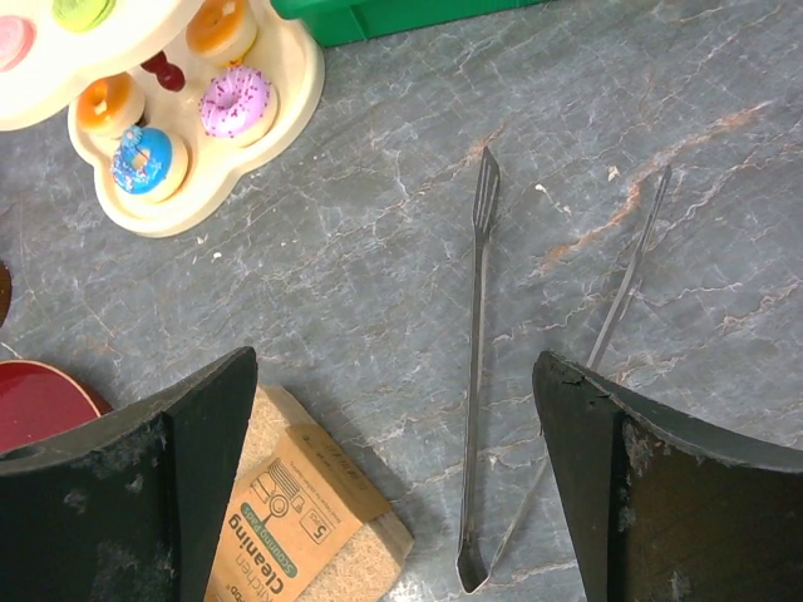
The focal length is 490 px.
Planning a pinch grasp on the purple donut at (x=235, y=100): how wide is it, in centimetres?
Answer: 6.6 cm
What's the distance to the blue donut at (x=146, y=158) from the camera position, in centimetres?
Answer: 42.4 cm
